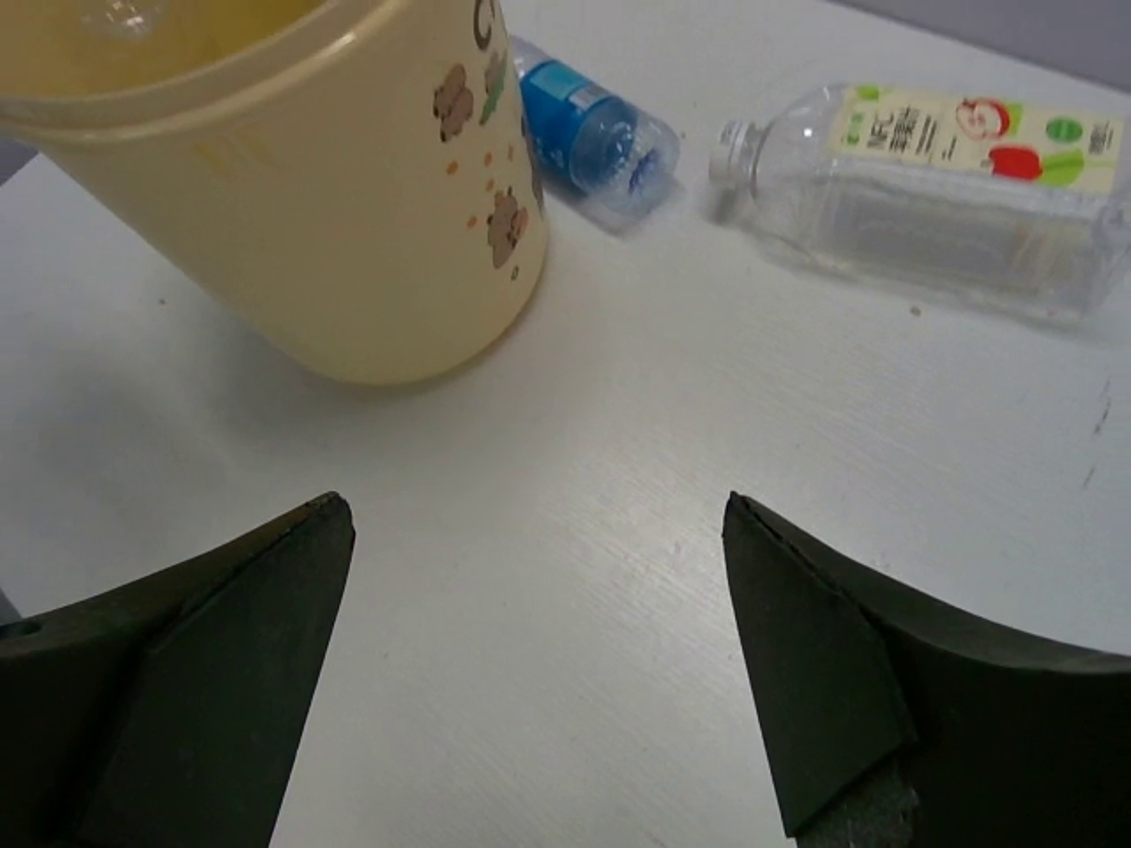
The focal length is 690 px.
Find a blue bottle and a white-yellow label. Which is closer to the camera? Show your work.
Blue bottle: at (603, 145), depth ≈ 44.3 cm
White-yellow label: at (1066, 149), depth ≈ 34.5 cm
Depths: 34.5 < 44.3
Closer: white-yellow label
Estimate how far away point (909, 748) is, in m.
0.07
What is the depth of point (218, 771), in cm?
9.4
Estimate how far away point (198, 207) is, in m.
0.27
